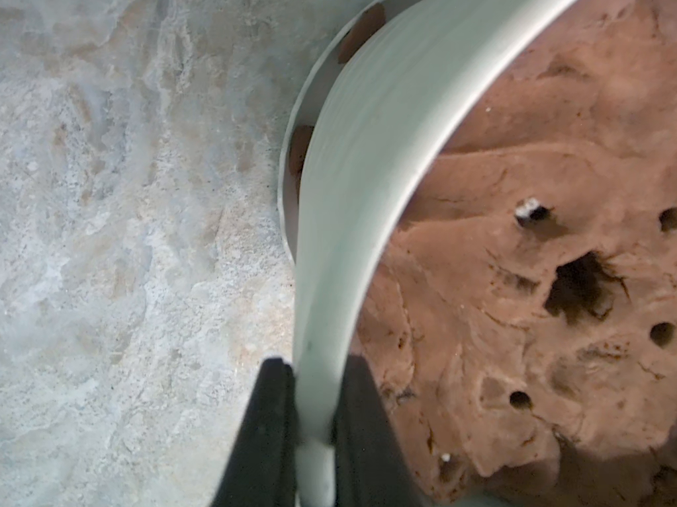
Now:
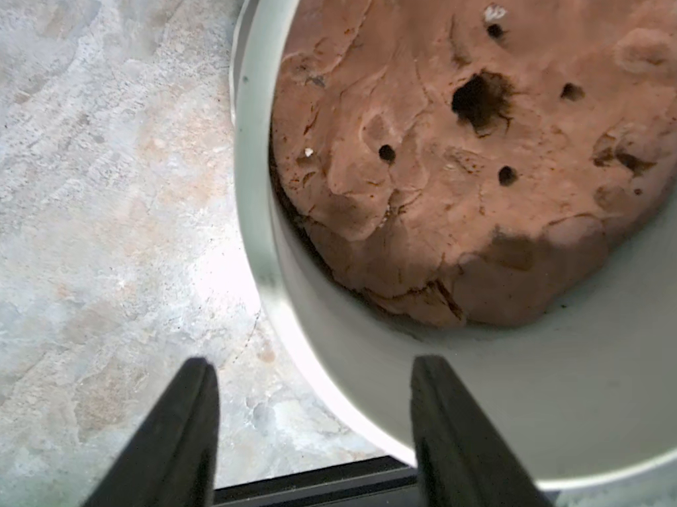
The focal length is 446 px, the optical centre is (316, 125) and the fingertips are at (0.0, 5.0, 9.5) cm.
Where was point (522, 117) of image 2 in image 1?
[634, 271]
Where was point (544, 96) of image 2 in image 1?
[643, 243]
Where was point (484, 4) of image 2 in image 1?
[511, 211]
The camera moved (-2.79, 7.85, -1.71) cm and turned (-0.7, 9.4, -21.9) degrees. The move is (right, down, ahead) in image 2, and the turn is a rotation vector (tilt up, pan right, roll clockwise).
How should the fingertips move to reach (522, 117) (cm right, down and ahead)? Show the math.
In image 1: (634, 271)
Lens distortion: small
Corrected for the turn = (634, 271) rotated by (0.7, -9.4, 21.9) degrees = (468, 339)
Disparity in y = 339 - 117 = 222 px
Pixels from centre = 339 - 125 = 214 px
Depth = (focal length · move down - pixels from centre · move ahead) / disparity = (446 · 7.85 - 214 · (-1.71)) / 222 = (3501.1 - (-365.94)) / 222 = 3867.04 / 222 = 17.4 cm
Right of the camera = (x - centre x) · depth / focal length = (522 - 316) · 17.4 / 446 = 8.0 cm
Down from the camera = (y - centre y) · depth / focal length = (117 - 125) · 17.4 / 446 = -0.3 cm
From the fingertips = (right, down, depth) - fingertips = (8.0, -0.3, 17.4) - (0.0, 5.0, 9.5) = (8.0, -5.3, 7.9) cm
Between the fingers? no
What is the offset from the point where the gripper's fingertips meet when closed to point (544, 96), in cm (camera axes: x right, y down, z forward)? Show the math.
In image 1: (643, 243)
Lens distortion: small
Corrected for the turn = (643, 243) rotated by (0.7, -9.4, 21.9) degrees = (484, 317)
Disparity in y = 317 - 96 = 221 px
Pixels from centre = 317 - 125 = 192 px
Depth = (focal length · move down - pixels from centre · move ahead) / disparity = (446 · 7.85 - 192 · (-1.71)) / 221 = (3501.1 - (-328.32)) / 221 = 3829.42 / 221 = 17.3 cm
Right of the camera = (x - centre x) · depth / focal length = (544 - 316) · 17.3 / 446 = 8.8 cm
Down from the camera = (y - centre y) · depth / focal length = (96 - 125) · 17.3 / 446 = -1.1 cm
From the fingertips = (right, down, depth) - fingertips = (8.8, -1.1, 17.3) - (0.0, 5.0, 9.5) = (8.8, -6.1, 7.8) cm
Between the fingers? no
